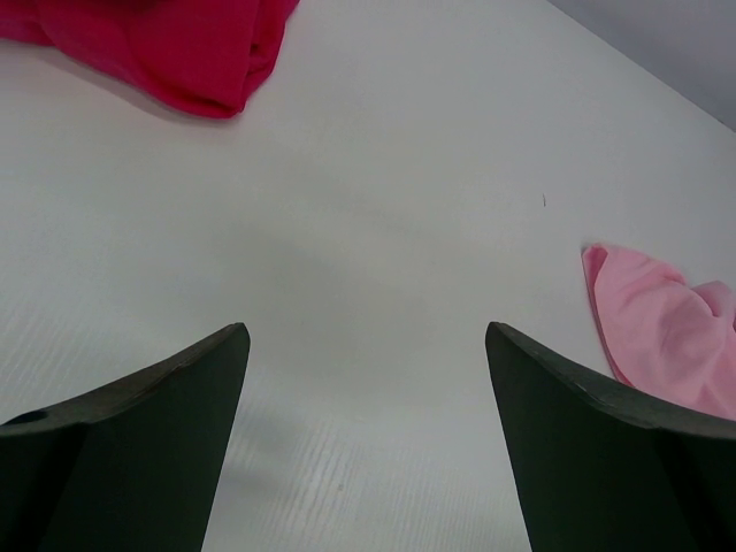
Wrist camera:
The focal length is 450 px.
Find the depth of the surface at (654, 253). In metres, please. The depth is 0.461 metres.
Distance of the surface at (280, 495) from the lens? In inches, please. Looks like 10.3 inches.
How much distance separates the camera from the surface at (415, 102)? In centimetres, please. Roughly 39.9 centimetres from the viewpoint.
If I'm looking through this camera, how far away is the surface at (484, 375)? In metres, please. Roughly 0.340 metres.
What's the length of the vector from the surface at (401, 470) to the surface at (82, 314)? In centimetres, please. My estimate is 21.6 centimetres.
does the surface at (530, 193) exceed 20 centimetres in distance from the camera Yes.
